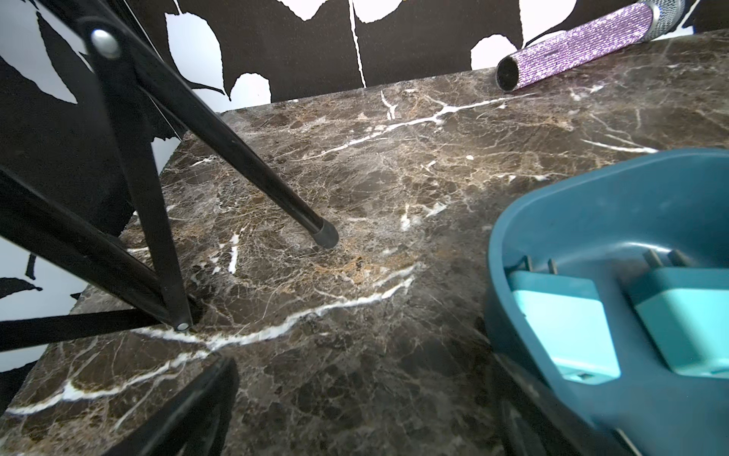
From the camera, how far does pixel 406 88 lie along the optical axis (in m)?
0.36

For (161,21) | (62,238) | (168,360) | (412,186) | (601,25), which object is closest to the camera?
(62,238)

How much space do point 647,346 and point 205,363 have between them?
0.25 m

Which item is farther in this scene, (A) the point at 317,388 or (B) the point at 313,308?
(B) the point at 313,308

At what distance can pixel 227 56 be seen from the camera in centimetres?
36.4

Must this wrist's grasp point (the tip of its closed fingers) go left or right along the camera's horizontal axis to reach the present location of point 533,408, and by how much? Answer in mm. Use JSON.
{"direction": "right", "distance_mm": 48}

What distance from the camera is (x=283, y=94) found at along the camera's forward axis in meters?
0.39

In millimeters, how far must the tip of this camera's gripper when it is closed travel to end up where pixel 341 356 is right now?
67

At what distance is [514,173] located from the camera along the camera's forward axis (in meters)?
0.23

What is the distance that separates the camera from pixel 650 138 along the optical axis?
22.8 cm

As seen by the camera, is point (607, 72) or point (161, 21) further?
point (161, 21)

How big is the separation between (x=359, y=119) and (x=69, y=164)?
0.34m

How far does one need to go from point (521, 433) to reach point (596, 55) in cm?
39.1

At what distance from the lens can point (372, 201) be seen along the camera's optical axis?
23.1 cm

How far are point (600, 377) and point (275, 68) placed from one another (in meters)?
0.44

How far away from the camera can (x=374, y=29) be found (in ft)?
1.10

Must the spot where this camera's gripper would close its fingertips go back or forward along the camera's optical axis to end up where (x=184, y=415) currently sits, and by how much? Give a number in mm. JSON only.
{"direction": "back", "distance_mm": 27}

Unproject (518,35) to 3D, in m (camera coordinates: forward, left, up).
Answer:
(0.333, -0.208, 0.230)

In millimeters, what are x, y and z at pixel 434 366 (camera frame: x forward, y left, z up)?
(146, -43, -77)

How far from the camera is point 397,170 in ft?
0.82

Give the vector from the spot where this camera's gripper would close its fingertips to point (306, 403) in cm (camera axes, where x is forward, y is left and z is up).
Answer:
(4.9, 3.0, -4.5)

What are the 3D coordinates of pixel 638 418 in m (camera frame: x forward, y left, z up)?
(0.120, -0.131, -0.086)

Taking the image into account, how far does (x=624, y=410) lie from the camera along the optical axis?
12.2 centimetres

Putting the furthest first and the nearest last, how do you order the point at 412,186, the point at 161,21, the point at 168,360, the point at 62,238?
the point at 161,21 → the point at 412,186 → the point at 168,360 → the point at 62,238

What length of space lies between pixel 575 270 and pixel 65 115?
517 millimetres

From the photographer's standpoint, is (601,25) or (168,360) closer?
(168,360)

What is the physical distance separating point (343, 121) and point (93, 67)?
264mm
